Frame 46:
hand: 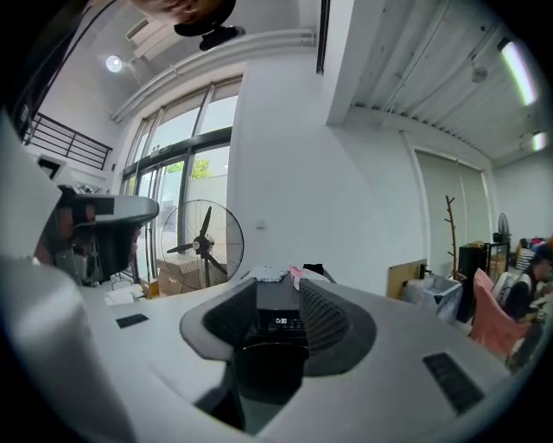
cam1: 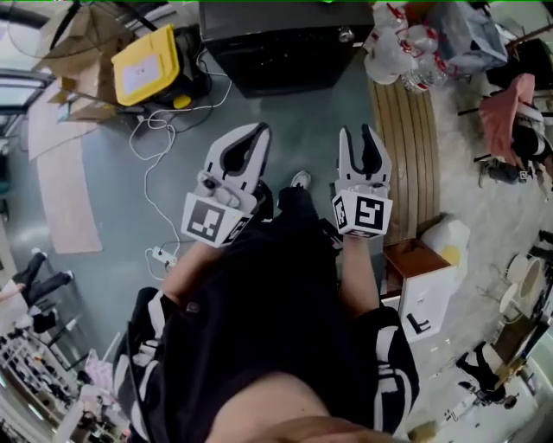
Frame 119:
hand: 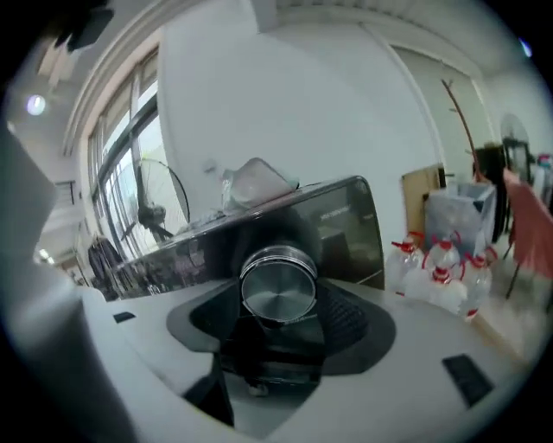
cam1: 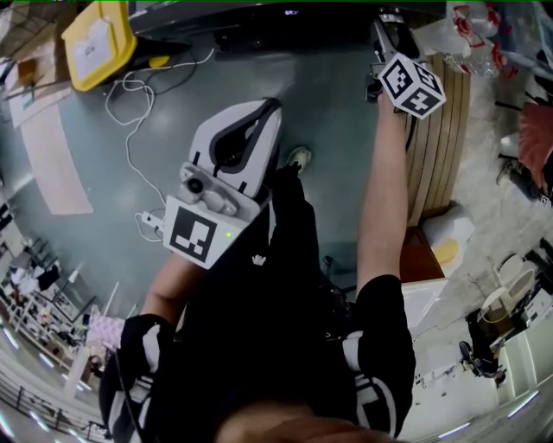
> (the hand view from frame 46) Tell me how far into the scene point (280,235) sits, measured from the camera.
144 centimeters.
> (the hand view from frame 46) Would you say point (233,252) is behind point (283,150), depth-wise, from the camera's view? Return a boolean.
False
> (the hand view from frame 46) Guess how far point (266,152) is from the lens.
156 centimeters.
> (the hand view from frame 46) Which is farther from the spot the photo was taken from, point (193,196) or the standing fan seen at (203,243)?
Point (193,196).
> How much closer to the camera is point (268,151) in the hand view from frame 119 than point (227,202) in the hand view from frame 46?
63 centimeters.
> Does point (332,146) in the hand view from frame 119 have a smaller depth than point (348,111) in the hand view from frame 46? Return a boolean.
True
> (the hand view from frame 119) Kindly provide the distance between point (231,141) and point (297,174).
59 centimeters.
